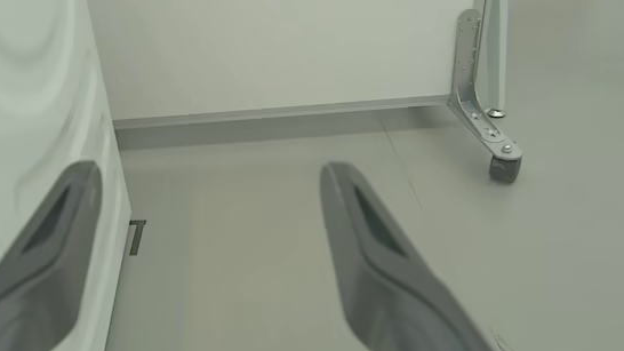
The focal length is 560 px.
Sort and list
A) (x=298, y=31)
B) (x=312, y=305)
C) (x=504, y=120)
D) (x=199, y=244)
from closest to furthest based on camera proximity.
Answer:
(x=312, y=305) → (x=199, y=244) → (x=298, y=31) → (x=504, y=120)

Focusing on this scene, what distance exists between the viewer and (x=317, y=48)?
99.2cm

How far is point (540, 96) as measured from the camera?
1.254 m

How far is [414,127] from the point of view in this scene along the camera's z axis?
115.8cm

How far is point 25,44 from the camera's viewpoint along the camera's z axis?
45.2cm

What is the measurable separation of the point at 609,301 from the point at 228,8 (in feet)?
2.213

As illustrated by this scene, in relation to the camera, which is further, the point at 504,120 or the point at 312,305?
the point at 504,120

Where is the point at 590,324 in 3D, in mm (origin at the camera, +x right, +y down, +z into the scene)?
(311, 171, 716)

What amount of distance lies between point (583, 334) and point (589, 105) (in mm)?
632

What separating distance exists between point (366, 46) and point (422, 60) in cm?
10.5

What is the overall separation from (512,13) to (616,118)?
714mm

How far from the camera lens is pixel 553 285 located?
773 mm

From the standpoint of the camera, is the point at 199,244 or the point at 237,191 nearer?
the point at 199,244

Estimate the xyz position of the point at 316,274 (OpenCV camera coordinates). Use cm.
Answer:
(0.1, 13.8, 79.1)

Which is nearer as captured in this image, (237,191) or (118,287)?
(118,287)

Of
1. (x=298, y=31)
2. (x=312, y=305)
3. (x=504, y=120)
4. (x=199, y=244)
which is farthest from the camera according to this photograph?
(x=504, y=120)

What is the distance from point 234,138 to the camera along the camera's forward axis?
1.155 m

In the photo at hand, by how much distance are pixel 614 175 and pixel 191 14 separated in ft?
2.368

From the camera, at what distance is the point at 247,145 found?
44.65 inches

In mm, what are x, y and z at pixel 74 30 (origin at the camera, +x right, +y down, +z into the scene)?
(-280, -173, 617)

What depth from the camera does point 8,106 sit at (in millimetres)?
404

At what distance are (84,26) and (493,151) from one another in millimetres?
654

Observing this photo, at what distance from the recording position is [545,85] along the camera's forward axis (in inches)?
51.24
